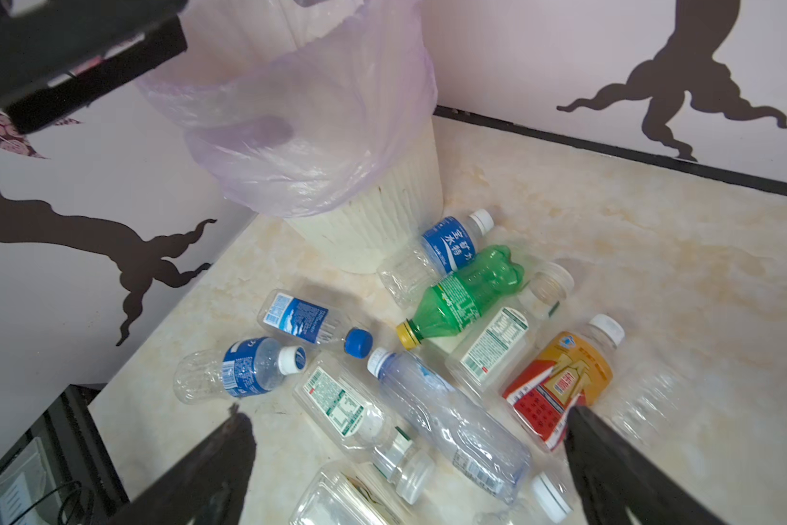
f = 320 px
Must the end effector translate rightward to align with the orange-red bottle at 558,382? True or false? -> true
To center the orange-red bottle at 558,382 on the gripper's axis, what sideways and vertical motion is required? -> right: 13.8 centimetres; down: 14.9 centimetres
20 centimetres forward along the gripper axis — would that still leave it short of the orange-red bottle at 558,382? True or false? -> false
